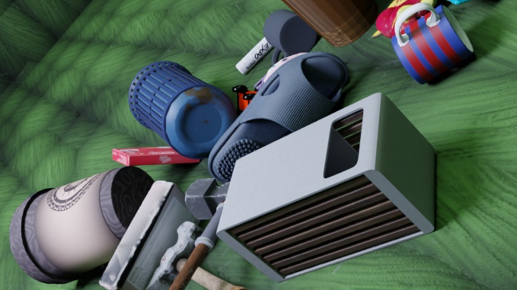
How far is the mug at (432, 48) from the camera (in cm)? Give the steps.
Opposite edges: (408, 6), (448, 74)
True size: about 9.9 cm
Size in pixels = sqrt((448 - 408)^2 + (74 - 6)^2) = 79 px
Focal length: about 700 px
Distance from the camera = focal length * true size / size in pixels = 700 * 9.9 / 79 = 87.7 cm
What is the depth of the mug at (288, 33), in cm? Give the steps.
Opposite edges: (272, 54), (320, 37)
True size: about 8.9 cm
Size in pixels = sqrt((320 - 272)^2 + (54 - 37)^2) = 51 px
Distance from the camera = focal length * true size / size in pixels = 700 * 8.9 / 51 = 122.2 cm
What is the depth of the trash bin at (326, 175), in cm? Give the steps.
Opposite edges: (223, 241), (430, 144)
True size: about 26.8 cm
Size in pixels = sqrt((430 - 223)^2 + (241 - 144)^2) = 229 px
Distance from the camera = focal length * true size / size in pixels = 700 * 26.8 / 229 = 81.9 cm
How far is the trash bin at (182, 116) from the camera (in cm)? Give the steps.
Opposite edges: (135, 74), (220, 137)
True size: about 19.0 cm
Size in pixels = sqrt((220 - 135)^2 + (137 - 74)^2) = 106 px
Distance from the camera = focal length * true size / size in pixels = 700 * 19.0 / 106 = 125.5 cm
